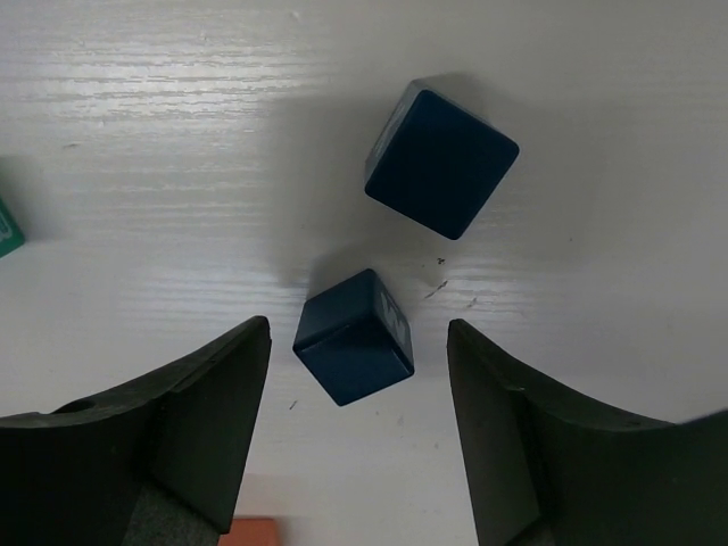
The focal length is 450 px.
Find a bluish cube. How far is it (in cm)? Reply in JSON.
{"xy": [353, 336], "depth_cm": 13.7}
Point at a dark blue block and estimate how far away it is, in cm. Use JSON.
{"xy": [438, 159], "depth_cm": 11.5}
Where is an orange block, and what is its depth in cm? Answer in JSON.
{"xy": [264, 528], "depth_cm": 22.0}
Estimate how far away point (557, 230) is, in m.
0.153
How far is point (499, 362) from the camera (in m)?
0.101
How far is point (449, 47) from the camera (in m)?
0.127
